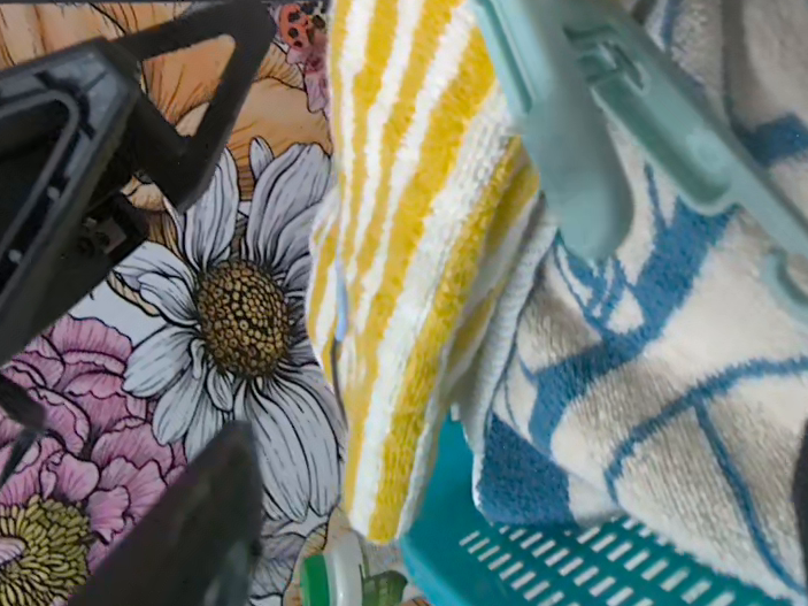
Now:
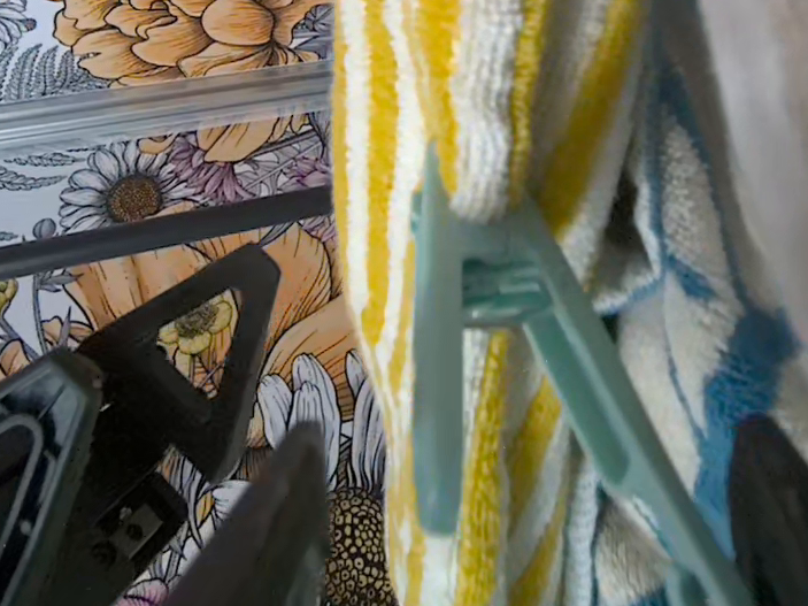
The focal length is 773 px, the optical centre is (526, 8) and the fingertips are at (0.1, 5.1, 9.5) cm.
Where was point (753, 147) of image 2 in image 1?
out of view
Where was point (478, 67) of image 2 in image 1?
out of view
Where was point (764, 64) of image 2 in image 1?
out of view
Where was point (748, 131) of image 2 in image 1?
out of view
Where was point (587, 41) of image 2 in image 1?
out of view
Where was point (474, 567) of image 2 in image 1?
[445, 309]
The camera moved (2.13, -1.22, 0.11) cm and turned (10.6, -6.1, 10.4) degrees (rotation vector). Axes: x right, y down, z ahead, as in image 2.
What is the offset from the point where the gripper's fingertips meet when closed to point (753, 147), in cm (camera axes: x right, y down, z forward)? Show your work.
Same point in image 1: out of view, so can't triangulate
Depth ≈ 7.5 cm
Right of the camera = (x − centre x) × depth ÷ focal length = (753 − 526) × 7.5 ÷ 773 = 2.2 cm
Down from the camera = (y − centre y) × depth ÷ focal length = (147 − 8) × 7.5 ÷ 773 = 1.3 cm
From the fingertips = (right, down, depth) − fingertips = (2.2, 1.3, 7.5) − (0.1, 5.1, 9.5) = (2.1, -3.8, -2.0) cm
Between the fingers? no
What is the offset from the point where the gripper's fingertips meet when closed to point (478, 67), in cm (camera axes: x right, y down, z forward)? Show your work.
Same point in image 1: out of view, so can't triangulate
Depth ≈ 10.0 cm
Right of the camera = (x − centre x) × depth ÷ focal length = (478 − 526) × 10.0 ÷ 773 = -0.6 cm
Down from the camera = (y − centre y) × depth ÷ focal length = (67 − 8) × 10.0 ÷ 773 = 0.8 cm
From the fingertips = (right, down, depth) − fingertips = (-0.6, 0.8, 10.0) − (0.1, 5.1, 9.5) = (-0.7, -4.3, 0.5) cm
Between the fingers? no
